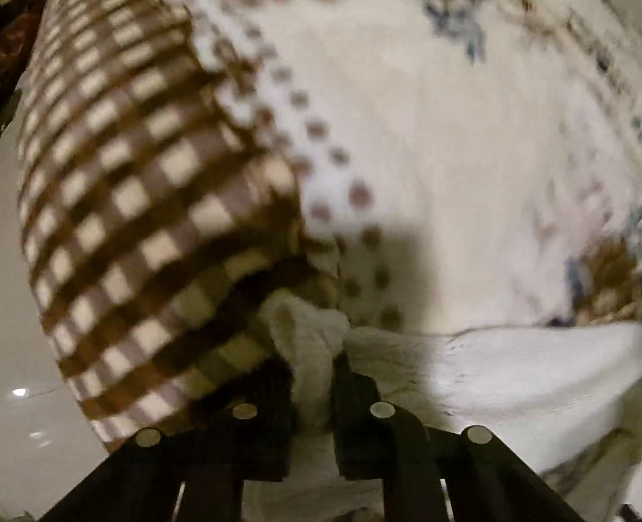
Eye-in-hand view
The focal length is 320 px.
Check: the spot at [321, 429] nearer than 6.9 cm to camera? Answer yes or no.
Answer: No.
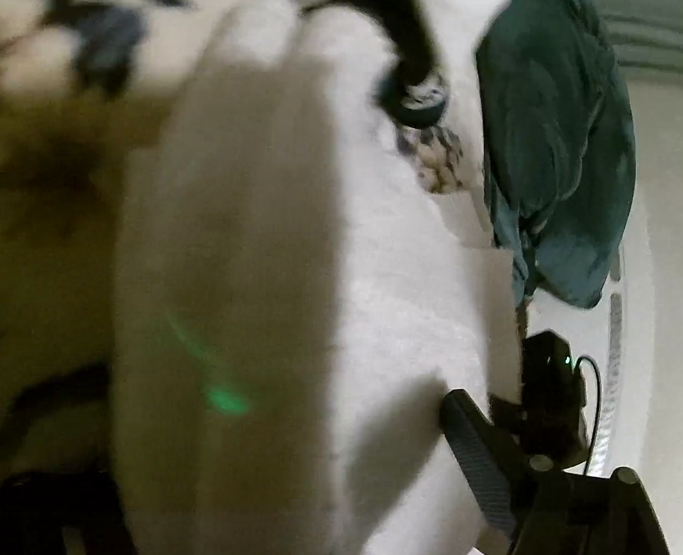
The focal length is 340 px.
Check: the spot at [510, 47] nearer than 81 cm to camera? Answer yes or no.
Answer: Yes.
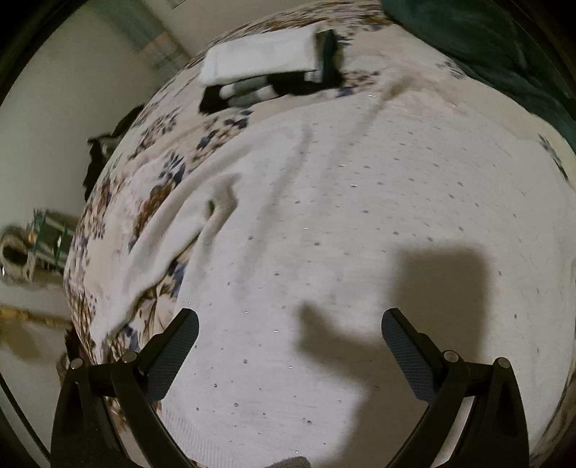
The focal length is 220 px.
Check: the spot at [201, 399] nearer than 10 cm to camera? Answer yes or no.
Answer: No.
